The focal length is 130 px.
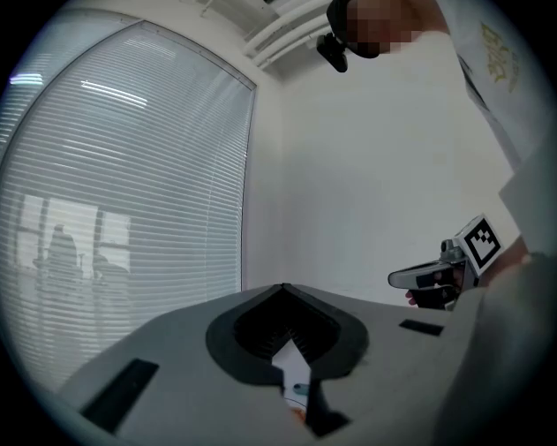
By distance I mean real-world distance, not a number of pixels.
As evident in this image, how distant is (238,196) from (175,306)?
528mm

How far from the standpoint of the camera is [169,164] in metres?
0.383

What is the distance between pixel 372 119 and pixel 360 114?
0.087 metres

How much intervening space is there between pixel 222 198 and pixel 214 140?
0.926 feet

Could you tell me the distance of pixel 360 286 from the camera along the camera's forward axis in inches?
19.91

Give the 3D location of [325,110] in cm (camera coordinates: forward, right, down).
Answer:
(70.7, 31.4, -75.1)

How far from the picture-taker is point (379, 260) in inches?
18.76

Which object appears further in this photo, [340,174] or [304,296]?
[340,174]

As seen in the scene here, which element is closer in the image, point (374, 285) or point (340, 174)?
point (374, 285)

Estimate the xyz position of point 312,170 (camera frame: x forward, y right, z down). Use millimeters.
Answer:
(726, 199, -306)

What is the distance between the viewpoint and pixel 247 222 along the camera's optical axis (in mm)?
620

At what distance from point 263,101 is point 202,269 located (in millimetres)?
1200

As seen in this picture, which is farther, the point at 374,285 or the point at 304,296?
the point at 374,285

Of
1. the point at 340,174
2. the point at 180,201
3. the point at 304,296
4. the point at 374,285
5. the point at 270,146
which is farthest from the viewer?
the point at 270,146

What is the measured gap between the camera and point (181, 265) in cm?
40.1

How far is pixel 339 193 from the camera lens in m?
0.619

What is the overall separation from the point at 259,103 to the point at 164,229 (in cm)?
102.5

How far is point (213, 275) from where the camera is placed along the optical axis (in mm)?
488

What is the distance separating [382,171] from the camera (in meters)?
0.499

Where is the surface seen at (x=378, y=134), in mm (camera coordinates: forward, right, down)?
(508, 507, -448)

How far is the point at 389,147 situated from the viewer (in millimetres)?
476

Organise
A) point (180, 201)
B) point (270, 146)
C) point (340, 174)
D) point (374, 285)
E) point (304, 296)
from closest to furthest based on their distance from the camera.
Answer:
1. point (304, 296)
2. point (180, 201)
3. point (374, 285)
4. point (340, 174)
5. point (270, 146)

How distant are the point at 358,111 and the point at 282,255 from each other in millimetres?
976
